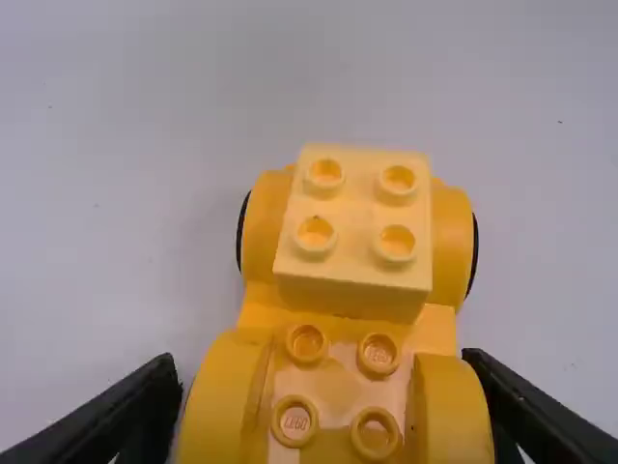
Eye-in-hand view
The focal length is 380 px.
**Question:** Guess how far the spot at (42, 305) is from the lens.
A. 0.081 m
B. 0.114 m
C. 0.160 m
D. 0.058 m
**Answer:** B.

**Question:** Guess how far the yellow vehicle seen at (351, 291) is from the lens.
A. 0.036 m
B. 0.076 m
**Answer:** B.

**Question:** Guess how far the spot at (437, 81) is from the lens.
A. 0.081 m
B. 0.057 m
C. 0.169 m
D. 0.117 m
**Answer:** C.

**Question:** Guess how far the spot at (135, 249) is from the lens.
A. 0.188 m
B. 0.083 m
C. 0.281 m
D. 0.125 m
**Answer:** D.

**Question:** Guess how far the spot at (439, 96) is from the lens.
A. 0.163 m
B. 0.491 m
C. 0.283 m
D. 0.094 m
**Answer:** A.

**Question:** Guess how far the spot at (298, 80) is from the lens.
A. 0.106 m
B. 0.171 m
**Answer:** B.

